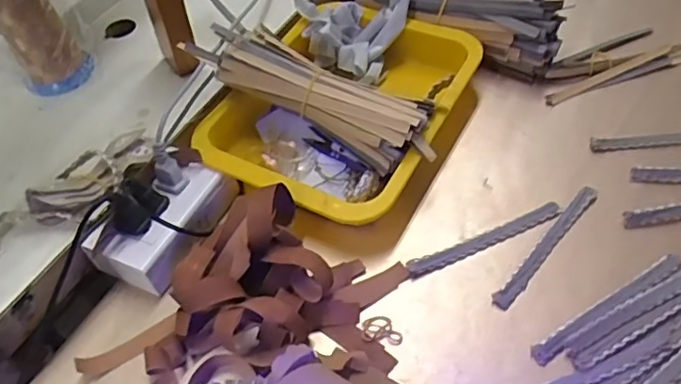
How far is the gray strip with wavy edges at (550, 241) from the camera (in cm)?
47.0
